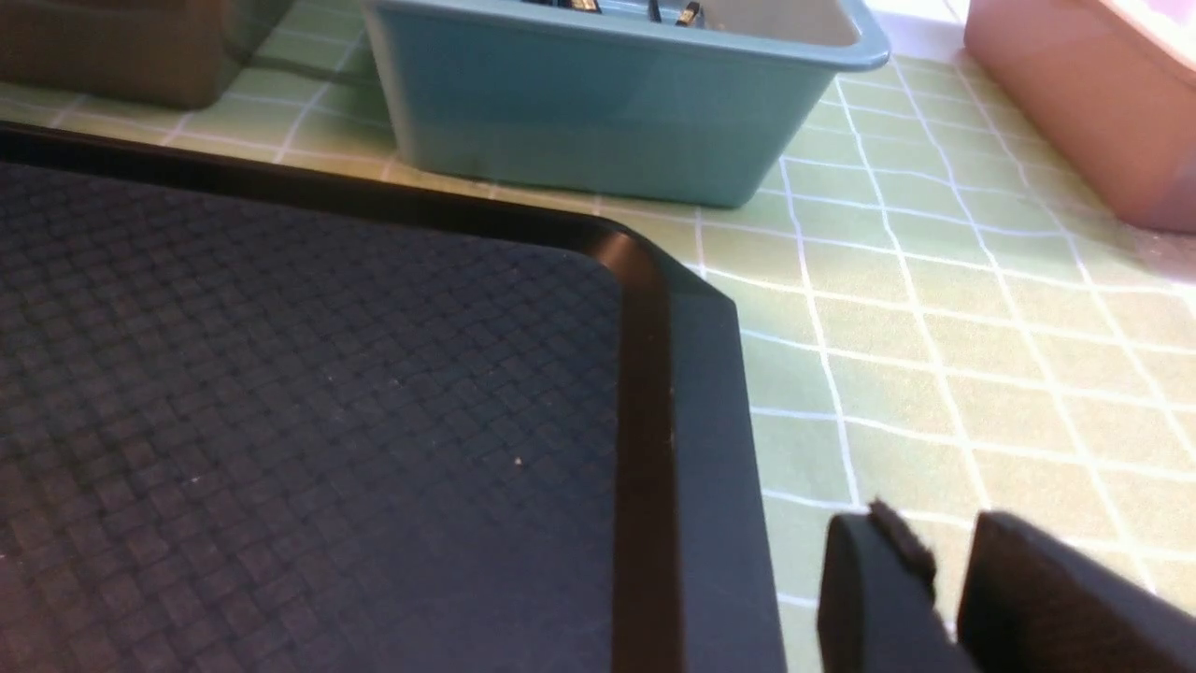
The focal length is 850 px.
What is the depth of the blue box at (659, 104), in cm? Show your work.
Real size: about 17.9 cm
Opposite edges: (388, 104), (816, 104)
Apparent size = 816 - 388 = 428 px
Distance = focal length * real size / apparent size = 850 * 17.9 / 428 = 35.5 cm
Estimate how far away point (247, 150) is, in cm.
37.3
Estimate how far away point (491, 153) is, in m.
0.371
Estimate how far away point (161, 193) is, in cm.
33.8
